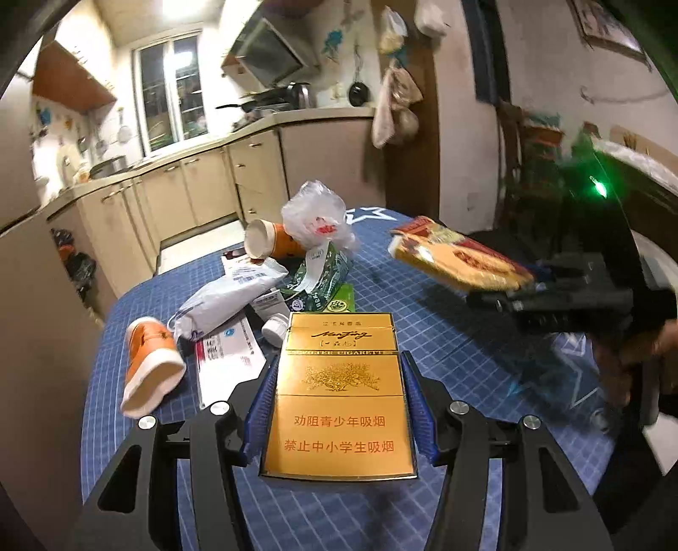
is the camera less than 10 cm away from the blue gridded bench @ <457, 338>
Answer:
No
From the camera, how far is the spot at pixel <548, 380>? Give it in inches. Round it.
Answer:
6 in
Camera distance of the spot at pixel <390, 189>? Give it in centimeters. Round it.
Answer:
119 cm
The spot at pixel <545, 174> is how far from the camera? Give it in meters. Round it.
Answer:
1.19 m
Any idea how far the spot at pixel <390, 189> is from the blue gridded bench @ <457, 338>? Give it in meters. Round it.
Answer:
1.11 m
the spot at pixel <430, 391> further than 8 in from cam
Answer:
No
